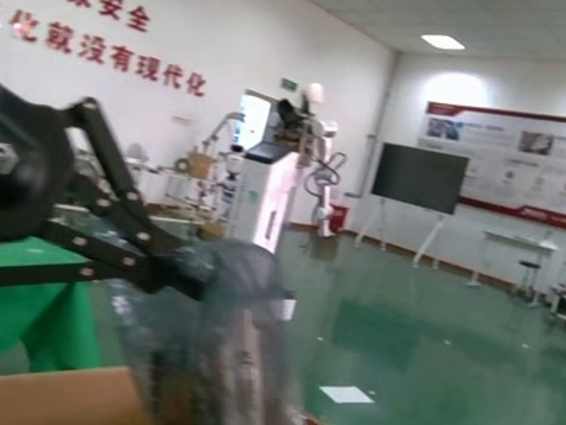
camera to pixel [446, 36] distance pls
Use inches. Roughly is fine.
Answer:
272
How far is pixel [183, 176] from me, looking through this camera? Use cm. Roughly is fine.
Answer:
605
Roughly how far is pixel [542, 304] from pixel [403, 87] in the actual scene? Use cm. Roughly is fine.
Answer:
346
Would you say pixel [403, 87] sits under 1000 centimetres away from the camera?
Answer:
yep
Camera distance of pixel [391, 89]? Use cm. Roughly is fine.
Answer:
785
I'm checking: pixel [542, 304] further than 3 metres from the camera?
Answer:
yep
